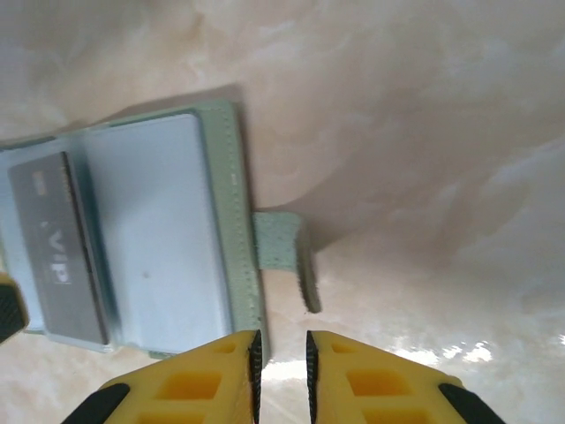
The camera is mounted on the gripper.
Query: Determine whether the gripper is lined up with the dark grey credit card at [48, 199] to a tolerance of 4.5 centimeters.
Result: No
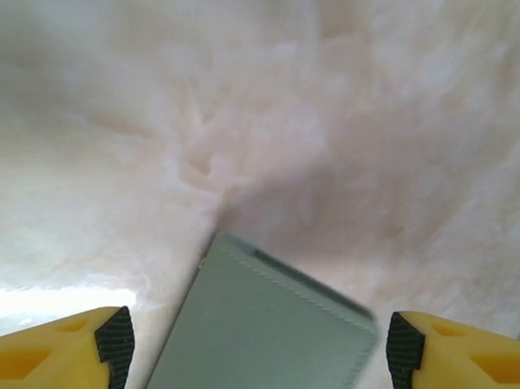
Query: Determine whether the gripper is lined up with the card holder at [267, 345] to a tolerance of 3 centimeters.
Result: No
